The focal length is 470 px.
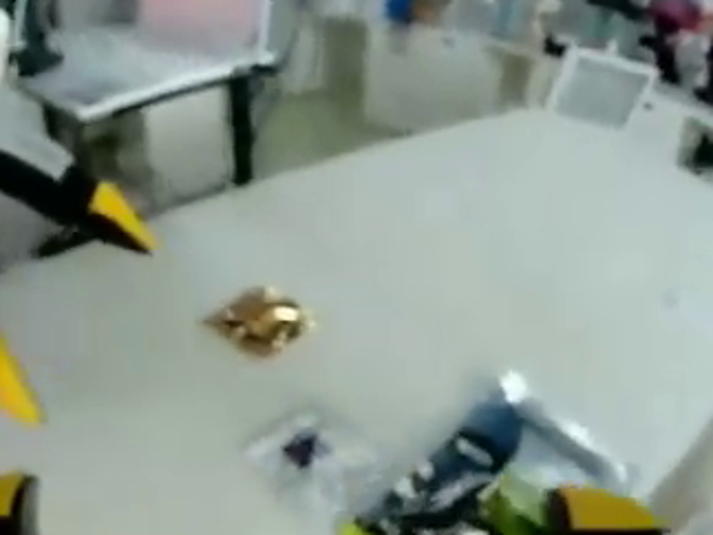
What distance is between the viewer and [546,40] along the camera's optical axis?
2209 mm

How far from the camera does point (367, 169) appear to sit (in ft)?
1.971

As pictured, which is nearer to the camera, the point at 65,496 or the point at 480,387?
the point at 65,496

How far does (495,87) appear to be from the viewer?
2.359 metres

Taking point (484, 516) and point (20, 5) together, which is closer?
point (484, 516)

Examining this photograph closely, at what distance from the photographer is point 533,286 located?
0.410 metres

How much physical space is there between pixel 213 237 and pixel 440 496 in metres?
0.312

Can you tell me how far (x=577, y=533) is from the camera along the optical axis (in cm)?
8.0

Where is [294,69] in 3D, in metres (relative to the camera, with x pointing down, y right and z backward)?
(-1.436, -0.417, -3.175)

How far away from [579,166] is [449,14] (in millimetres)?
2343

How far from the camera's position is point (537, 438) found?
265 mm

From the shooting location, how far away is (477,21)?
2.677 m

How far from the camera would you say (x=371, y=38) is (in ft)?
8.474

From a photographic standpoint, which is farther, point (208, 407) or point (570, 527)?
point (208, 407)

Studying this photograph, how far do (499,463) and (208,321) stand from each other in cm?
22.5

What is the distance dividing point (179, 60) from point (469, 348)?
471mm

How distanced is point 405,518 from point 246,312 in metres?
0.191

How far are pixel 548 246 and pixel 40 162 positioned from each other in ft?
1.513

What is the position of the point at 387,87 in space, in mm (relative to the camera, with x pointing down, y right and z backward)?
(-1077, 207, -2679)

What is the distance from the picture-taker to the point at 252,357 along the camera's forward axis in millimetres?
310

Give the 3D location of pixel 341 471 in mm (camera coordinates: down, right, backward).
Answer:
(113, -6, -242)

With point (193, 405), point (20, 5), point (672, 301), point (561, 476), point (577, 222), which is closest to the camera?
point (561, 476)

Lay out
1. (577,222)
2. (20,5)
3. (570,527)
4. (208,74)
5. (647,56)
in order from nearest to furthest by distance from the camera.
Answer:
(570,527) → (208,74) → (577,222) → (20,5) → (647,56)
